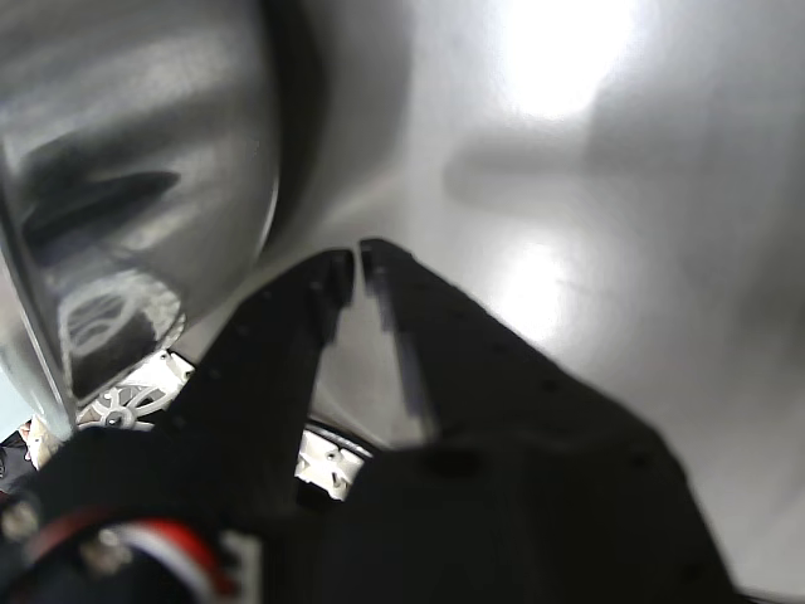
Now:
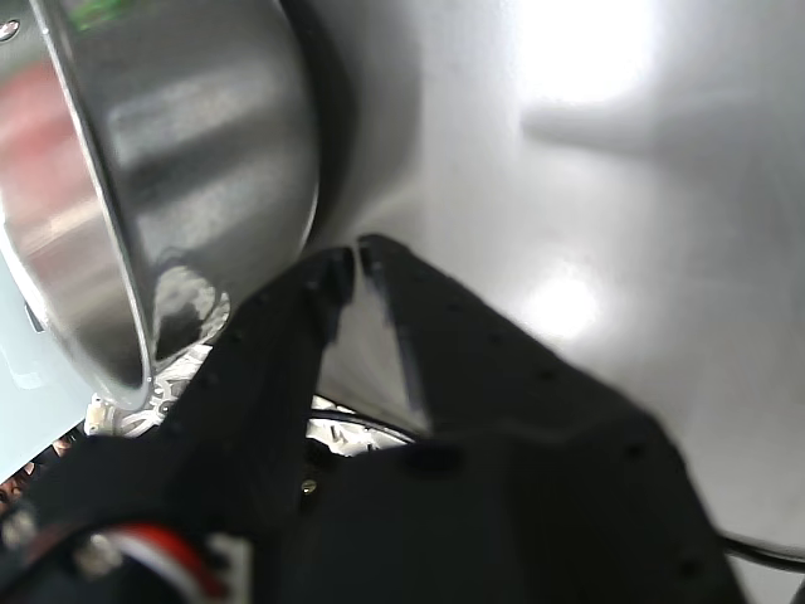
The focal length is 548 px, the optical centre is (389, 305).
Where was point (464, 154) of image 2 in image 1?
[461, 149]
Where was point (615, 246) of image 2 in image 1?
[642, 272]
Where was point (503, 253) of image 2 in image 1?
[502, 272]
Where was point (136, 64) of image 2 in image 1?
[51, 31]
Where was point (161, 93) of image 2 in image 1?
[80, 67]
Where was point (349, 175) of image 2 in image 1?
[315, 168]
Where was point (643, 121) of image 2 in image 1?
[692, 124]
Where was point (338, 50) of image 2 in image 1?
[310, 18]
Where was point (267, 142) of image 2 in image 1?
[215, 128]
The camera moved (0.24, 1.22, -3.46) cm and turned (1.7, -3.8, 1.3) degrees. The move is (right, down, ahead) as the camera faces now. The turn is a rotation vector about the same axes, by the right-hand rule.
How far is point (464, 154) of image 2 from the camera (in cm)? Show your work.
Same point in image 1: (461, 149)
Lens distortion: small
With the camera's turn undone = (461, 149) rotated by (-1.7, 3.8, -1.3) degrees = (494, 163)
Parallax in x = 494 − 464 = 30 px
Pixels from centre = 494 − 389 = 105 px
Depth = (focal length × move right − pixels from centre × move ahead) ÷ parallax = (548 × 0.24 − 105 × (-3.46)) ÷ 30 = (131.52 − (-363.3)) ÷ 30 = 494.82 ÷ 30 = 16.5 cm
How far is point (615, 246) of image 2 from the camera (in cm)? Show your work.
Same point in image 1: (642, 272)
Lens distortion: too large to triangulate
Depth ≈ 15.7 cm
